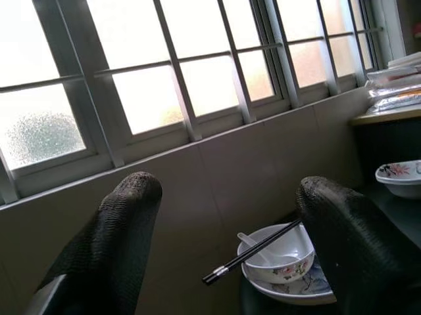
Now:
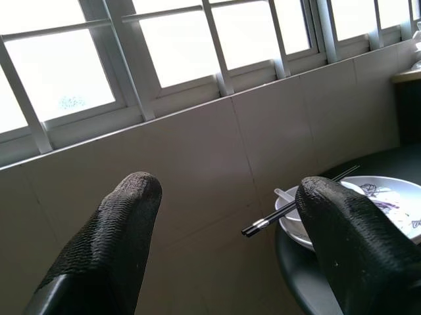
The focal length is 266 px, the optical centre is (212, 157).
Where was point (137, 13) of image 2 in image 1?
[109, 68]
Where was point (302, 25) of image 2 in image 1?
[266, 75]
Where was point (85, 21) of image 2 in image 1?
[59, 76]
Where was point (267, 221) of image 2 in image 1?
[227, 268]
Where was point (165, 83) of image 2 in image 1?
[136, 131]
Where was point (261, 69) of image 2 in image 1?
[228, 115]
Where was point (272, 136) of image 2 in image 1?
[238, 179]
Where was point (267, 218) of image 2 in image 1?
[227, 263]
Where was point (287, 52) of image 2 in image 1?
[252, 99]
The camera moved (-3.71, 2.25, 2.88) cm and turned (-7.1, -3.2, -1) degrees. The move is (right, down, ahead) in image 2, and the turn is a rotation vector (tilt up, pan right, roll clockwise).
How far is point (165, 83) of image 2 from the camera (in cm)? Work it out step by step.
In image 1: (136, 131)
Lens distortion: small
Corrected for the turn = (136, 131) rotated by (7.1, 3.2, 1) degrees = (151, 97)
Disparity in x = 151 - 165 = -14 px
Pixels from centre = 151 - 212 = -61 px
Depth = (focal length * move right - pixels from centre * move ahead) / disparity = (266 * (-3.71) - (-61) * 2.88) / (-14) = (-986.86 - (-175.68)) / (-14) = -811.18 / (-14) = 57.9 cm
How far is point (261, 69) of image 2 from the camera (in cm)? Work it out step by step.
In image 1: (228, 115)
Lens distortion: small
Corrected for the turn = (228, 115) rotated by (7.1, 3.2, 1) degrees = (245, 80)
Disparity in x = 245 - 261 = -16 px
Pixels from centre = 245 - 212 = 33 px
Depth = (focal length * move right - pixels from centre * move ahead) / disparity = (266 * (-3.71) - 33 * 2.88) / (-16) = (-986.86 - 95.04) / (-16) = -1081.9 / (-16) = 67.6 cm
